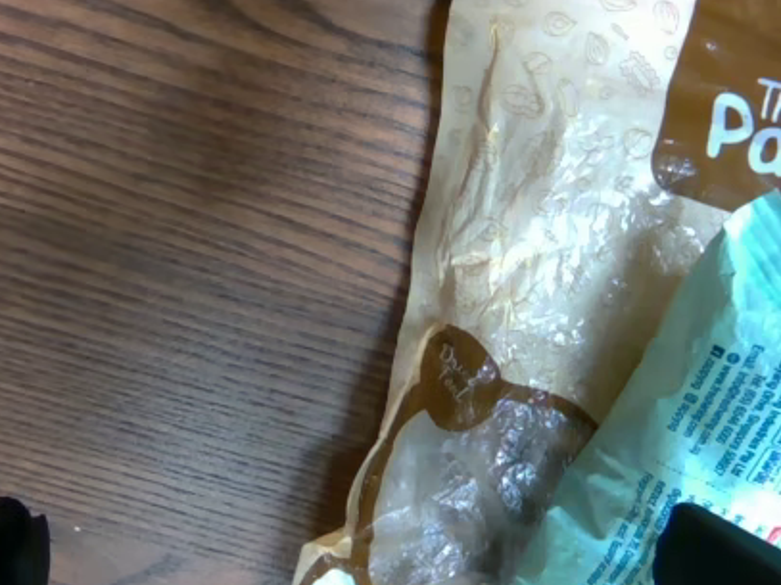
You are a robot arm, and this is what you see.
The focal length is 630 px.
<question>In the gripper frame, how far must I translate up or down so I'm aligned with the teal packet located at x=774, y=411, in mm?</question>
<answer>Looks like 20 mm up.</answer>
<question>I need to line up with the teal packet located at x=774, y=411. How far sideways, in mm?</question>
<answer>Should be 65 mm to the right.</answer>
